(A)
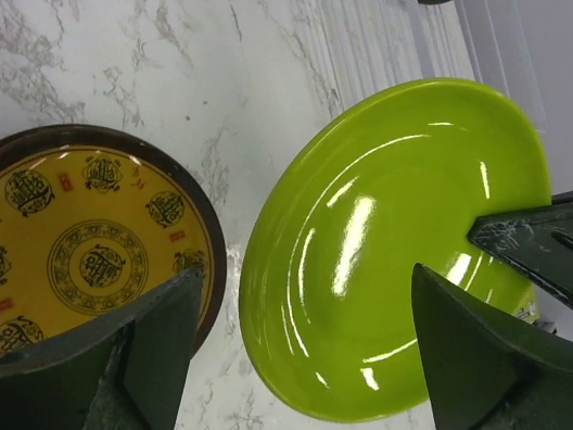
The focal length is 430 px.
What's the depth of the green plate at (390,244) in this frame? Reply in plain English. From the viewpoint of this photo, the green plate at (390,244) is 18.6 centimeters away.
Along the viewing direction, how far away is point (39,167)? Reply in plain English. In this image, the depth of point (39,167) is roughly 23.4 centimeters.
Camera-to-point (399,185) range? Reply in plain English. From the viewpoint of this photo, point (399,185) is 17.6 centimeters away.
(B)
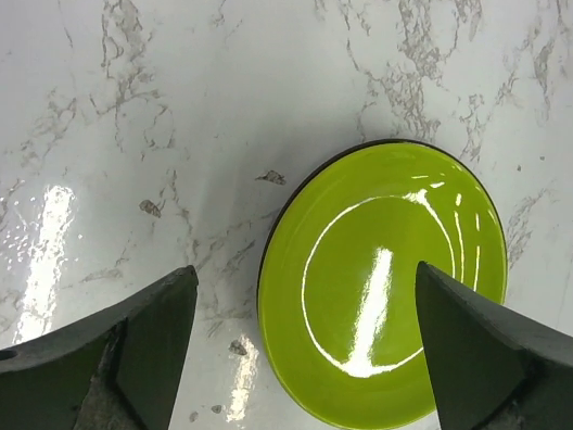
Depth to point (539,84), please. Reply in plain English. The depth of point (539,84) is 28.0 centimeters.
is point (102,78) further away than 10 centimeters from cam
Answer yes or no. yes
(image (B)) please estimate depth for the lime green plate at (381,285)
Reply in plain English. Looking through the camera, the lime green plate at (381,285) is about 24.1 centimeters away.
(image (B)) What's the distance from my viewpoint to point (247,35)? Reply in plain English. Relative to the camera, point (247,35) sits at a depth of 21.5 centimeters.
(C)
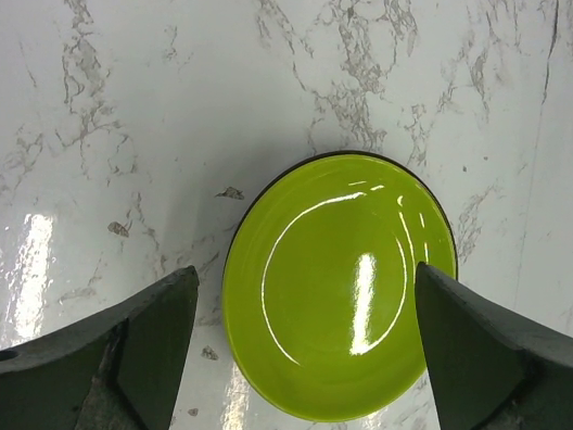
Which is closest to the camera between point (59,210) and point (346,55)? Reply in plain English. Comparing point (59,210) and point (346,55), the smaller distance from the camera belongs to point (59,210).
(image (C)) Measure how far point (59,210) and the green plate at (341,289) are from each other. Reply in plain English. A straight line from point (59,210) to the green plate at (341,289) would be 16.1 centimeters long.
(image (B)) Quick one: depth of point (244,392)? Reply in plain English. The camera's distance to point (244,392) comes out to 22.8 centimeters.
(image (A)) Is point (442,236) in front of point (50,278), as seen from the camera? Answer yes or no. yes
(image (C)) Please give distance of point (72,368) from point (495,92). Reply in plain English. Measured in 3D, the distance from point (72,368) to point (495,92) is 33.2 centimeters.
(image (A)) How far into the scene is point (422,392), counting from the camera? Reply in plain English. Point (422,392) lies at roughly 19.6 centimeters from the camera.
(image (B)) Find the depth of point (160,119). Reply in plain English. Point (160,119) sits 20.5 centimeters from the camera.
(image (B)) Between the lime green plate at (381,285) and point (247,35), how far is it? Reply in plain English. The lime green plate at (381,285) lies at a distance from point (247,35) of about 15.2 centimeters.
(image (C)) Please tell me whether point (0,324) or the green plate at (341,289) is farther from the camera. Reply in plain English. When point (0,324) and the green plate at (341,289) are compared by camera distance, the farther is the green plate at (341,289).
